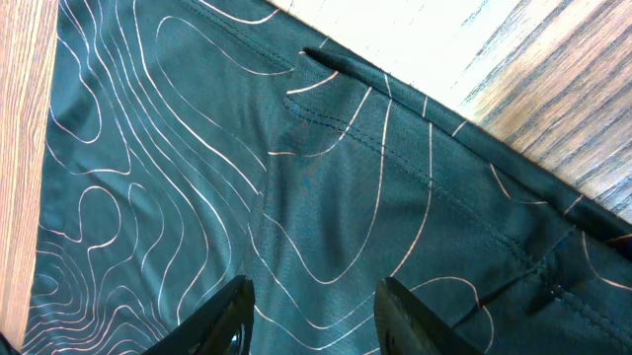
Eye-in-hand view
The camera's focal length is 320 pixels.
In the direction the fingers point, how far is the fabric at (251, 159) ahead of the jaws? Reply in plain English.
6.8 cm along the approach axis.

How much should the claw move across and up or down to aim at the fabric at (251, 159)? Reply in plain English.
Move 2.9 cm to the left and 1.6 cm up.

